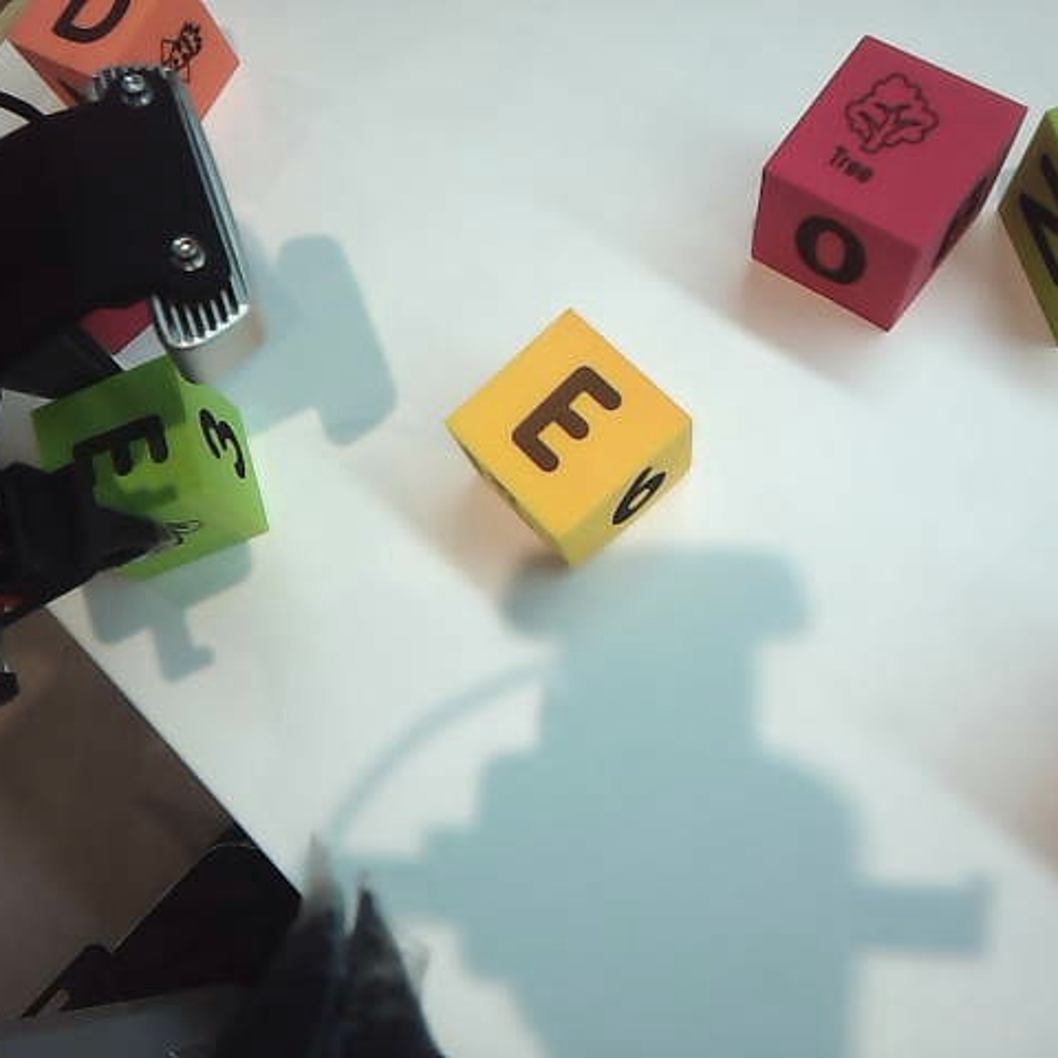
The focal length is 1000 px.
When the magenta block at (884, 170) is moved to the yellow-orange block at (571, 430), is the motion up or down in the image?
down
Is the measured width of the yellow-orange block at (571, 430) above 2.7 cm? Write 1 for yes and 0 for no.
1
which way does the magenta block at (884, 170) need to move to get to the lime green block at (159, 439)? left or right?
left
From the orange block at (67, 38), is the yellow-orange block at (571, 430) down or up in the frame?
down
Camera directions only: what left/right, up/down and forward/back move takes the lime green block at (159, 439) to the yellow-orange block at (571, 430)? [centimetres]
right 12.3 cm, up 0.0 cm, back 2.8 cm
